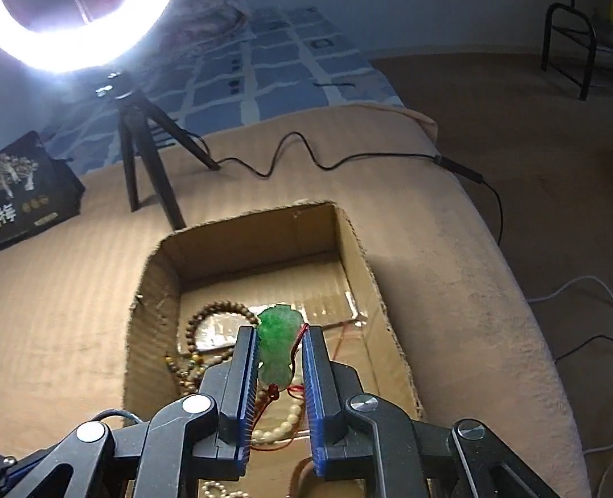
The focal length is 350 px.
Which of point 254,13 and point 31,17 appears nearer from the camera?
point 31,17

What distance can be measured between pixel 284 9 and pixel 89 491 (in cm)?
160.9

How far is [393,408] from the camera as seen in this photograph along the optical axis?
0.257 ft

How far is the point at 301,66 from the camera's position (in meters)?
0.716

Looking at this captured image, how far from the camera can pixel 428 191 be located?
1.238ft

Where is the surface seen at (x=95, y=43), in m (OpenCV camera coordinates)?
(-0.199, -0.199, 0.249)

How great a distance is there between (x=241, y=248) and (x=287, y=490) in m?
0.205

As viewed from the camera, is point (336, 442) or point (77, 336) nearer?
point (336, 442)

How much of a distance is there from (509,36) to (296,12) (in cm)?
114.5

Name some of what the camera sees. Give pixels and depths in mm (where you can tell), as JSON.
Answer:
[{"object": "tripod", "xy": [155, 173], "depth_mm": 352}, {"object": "black printed bag", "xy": [14, 193], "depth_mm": 401}, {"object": "cable", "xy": [344, 159]}, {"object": "box", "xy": [151, 301], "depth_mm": 266}, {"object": "green jade pendant", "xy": [279, 335], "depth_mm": 122}]

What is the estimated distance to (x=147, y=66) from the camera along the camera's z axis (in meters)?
0.919

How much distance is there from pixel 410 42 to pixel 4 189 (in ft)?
5.533

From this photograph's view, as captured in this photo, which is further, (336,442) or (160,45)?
(160,45)

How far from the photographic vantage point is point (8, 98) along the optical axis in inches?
27.79

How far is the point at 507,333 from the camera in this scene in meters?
0.255

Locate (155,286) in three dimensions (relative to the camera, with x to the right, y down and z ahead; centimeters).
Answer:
(-12.7, 3.2, 27.7)

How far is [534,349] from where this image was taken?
242mm

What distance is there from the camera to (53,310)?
33.7 cm
